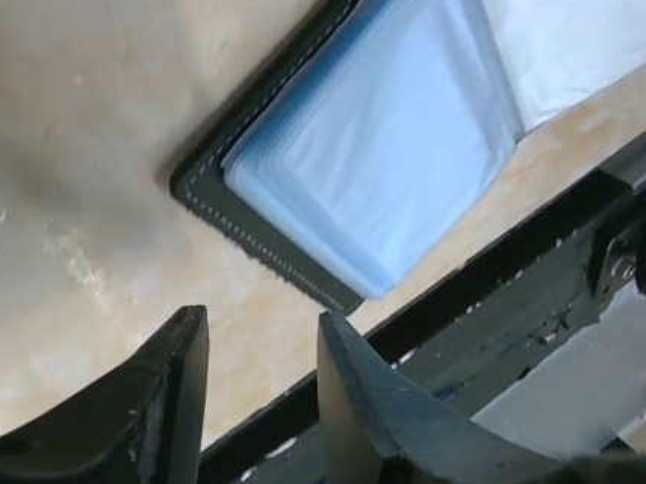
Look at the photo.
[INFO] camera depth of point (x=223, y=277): 185 millimeters.
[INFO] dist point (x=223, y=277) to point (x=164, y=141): 54 millimeters.
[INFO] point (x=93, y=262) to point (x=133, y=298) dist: 20 millimeters.
